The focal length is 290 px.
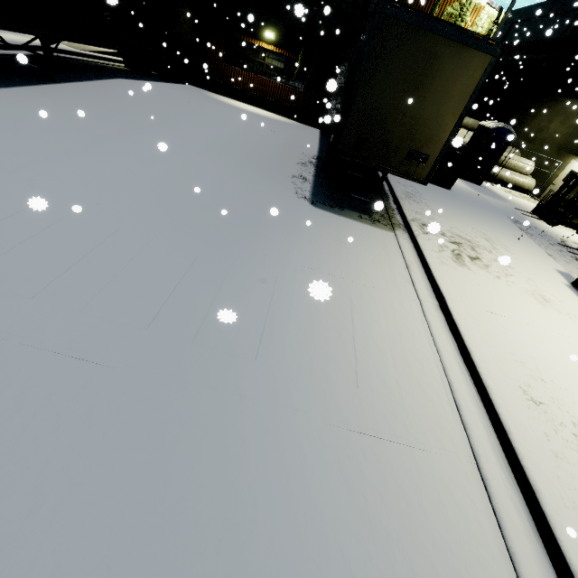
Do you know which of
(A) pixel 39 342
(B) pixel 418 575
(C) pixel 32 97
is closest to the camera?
(B) pixel 418 575

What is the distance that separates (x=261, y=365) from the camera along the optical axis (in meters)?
3.69

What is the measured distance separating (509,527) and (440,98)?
24.4 ft

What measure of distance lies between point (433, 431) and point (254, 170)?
317 inches

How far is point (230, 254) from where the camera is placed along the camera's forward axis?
17.3ft

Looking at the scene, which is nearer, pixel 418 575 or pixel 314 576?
pixel 314 576

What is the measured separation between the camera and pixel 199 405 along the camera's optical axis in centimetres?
309

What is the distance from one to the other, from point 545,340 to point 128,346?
7128 millimetres

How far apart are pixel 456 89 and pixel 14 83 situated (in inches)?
486

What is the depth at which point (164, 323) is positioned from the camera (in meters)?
3.74

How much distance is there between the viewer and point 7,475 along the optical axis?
7.48ft

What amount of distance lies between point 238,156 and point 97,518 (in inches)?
369

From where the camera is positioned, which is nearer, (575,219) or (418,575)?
(418,575)

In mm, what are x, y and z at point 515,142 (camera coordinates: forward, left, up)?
(22031, -17246, 11188)

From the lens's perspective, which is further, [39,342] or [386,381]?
[386,381]

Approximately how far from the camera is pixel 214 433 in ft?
9.61

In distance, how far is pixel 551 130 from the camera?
19016 millimetres

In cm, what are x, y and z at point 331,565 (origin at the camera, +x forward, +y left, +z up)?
(241, -36, -230)

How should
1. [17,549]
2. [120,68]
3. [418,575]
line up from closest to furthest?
[17,549], [418,575], [120,68]

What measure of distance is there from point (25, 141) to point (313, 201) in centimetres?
679

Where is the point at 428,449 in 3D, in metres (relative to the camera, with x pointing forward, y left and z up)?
(3.46, -1.67, -1.92)

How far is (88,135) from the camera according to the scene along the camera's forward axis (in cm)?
741

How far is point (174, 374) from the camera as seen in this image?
10.8ft
